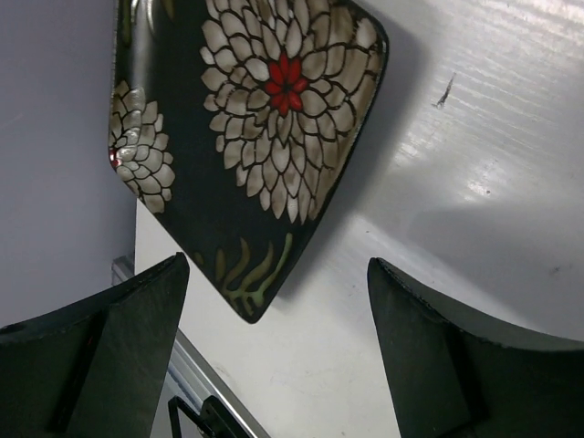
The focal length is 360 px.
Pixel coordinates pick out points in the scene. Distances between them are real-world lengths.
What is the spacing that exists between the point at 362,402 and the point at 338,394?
0.059 ft

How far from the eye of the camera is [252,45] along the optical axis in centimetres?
18.3

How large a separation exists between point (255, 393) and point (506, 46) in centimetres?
29.2

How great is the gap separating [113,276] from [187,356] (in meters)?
0.16

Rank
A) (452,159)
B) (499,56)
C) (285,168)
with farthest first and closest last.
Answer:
(285,168), (452,159), (499,56)

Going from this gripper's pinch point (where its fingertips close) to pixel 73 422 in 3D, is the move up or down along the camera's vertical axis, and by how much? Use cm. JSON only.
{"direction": "down", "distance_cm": 2.4}

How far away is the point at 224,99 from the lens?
0.694 feet

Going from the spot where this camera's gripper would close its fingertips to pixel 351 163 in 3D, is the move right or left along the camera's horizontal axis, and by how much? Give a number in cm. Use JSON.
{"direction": "right", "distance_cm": 3.6}

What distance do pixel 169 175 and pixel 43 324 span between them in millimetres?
197

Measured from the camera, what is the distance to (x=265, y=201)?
21.3cm

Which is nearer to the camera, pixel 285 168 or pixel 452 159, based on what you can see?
pixel 452 159

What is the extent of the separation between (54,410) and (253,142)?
161 mm

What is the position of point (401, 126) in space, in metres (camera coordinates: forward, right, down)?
(0.155, 0.048, -0.041)

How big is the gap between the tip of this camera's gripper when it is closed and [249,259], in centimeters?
8.2

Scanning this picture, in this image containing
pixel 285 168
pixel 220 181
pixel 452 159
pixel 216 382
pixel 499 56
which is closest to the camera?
pixel 499 56

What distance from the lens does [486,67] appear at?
12.8 centimetres

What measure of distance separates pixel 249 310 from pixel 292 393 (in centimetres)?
8.7

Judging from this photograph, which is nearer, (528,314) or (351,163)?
(528,314)

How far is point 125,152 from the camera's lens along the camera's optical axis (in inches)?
11.16

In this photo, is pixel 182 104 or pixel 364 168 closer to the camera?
pixel 364 168

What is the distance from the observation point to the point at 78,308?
9.0 centimetres

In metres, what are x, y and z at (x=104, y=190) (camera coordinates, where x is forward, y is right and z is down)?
(0.371, -0.194, -0.032)

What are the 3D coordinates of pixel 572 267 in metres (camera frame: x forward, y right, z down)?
(0.129, 0.103, 0.017)

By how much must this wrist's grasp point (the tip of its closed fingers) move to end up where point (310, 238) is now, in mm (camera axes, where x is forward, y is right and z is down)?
(42, 17, -8)

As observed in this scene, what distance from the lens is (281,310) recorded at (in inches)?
9.69

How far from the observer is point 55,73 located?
0.28 m

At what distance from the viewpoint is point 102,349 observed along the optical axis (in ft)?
0.28
